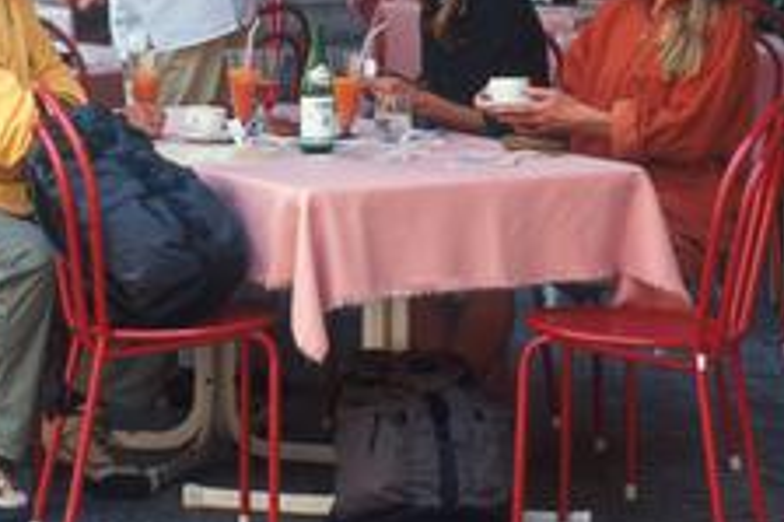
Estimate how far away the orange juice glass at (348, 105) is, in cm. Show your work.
Edge pixels: (345, 73), (345, 135)
Actual span ~ 13.0 cm
Apparent span = 135 - 73 = 62 px
Focal length ~ 3250 px
Depth = focal length * actual span / apparent span = 3250 * 13.0 / 62 = 681.5 cm
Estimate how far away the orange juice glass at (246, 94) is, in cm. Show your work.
Edge pixels: (243, 62), (243, 127)
Actual span ~ 13.8 cm
Apparent span = 127 - 62 = 65 px
Depth = focal length * actual span / apparent span = 3250 * 13.8 / 65 = 690.0 cm
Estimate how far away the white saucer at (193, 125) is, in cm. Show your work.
Edge pixels: (163, 125), (231, 125)
Actual span ~ 14.3 cm
Apparent span = 231 - 163 = 68 px
Depth = focal length * actual span / apparent span = 3250 * 14.3 / 68 = 683.5 cm
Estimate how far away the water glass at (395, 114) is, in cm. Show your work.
Edge pixels: (389, 80), (389, 146)
Actual span ~ 14.0 cm
Apparent span = 146 - 80 = 66 px
Depth = focal length * actual span / apparent span = 3250 * 14.0 / 66 = 689.4 cm
